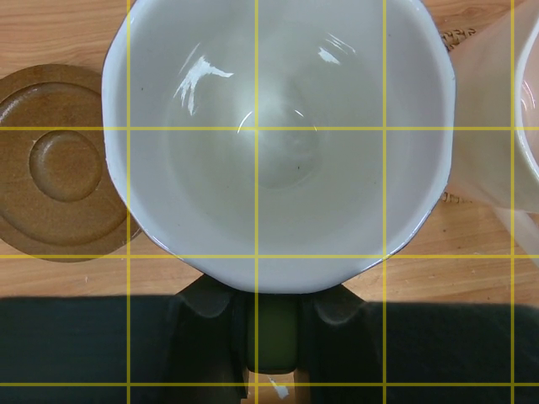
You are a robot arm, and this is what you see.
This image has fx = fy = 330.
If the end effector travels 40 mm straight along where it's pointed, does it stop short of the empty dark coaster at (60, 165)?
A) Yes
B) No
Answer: A
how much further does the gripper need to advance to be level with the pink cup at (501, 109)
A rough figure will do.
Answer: 11 mm
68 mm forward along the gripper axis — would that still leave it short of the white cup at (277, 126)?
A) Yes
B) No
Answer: B
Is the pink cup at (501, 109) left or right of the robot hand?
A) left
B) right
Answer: B
